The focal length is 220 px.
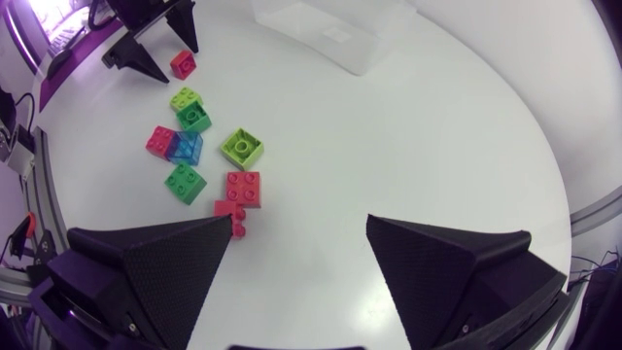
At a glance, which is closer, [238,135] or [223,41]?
[238,135]

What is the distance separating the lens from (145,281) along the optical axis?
4.0 centimetres

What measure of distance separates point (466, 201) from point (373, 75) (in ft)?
0.743

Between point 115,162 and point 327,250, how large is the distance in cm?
28.4

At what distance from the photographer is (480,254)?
36mm

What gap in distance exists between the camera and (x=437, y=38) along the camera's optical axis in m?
0.398

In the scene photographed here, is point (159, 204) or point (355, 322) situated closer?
point (355, 322)

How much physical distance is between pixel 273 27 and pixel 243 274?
0.371 meters

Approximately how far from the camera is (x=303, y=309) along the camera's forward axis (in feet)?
0.573

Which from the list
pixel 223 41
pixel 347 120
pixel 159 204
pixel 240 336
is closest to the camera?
pixel 240 336

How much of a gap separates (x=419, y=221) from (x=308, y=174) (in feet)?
0.447

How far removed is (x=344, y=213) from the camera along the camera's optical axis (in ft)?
0.711

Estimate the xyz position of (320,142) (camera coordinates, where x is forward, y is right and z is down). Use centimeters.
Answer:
(24.7, 2.0, -2.4)

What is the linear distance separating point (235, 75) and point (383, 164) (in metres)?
0.227

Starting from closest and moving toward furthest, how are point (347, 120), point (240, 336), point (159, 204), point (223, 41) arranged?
point (240, 336), point (159, 204), point (347, 120), point (223, 41)

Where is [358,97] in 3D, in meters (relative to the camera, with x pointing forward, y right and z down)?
(0.281, 0.075, -0.089)

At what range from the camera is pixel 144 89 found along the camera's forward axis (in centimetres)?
26.5

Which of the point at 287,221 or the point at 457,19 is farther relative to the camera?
the point at 457,19

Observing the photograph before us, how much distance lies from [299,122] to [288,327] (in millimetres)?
220

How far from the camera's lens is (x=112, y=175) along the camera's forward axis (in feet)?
0.681

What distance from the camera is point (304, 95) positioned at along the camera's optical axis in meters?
0.273

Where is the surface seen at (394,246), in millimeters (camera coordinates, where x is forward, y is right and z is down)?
(78, 36, 33)

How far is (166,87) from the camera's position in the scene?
26.8cm
